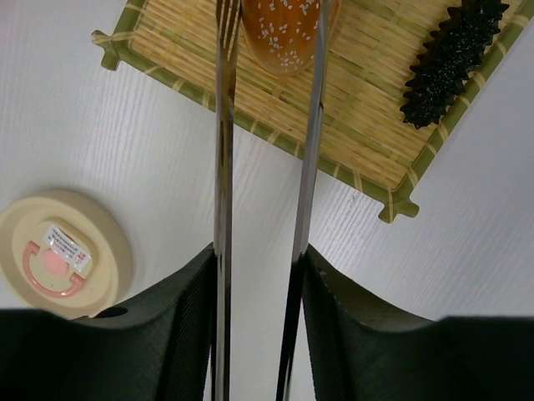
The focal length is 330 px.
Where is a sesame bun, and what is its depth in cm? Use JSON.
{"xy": [279, 27], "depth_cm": 15.6}
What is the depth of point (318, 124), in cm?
20.8
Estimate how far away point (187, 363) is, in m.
0.076
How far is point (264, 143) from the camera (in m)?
0.226
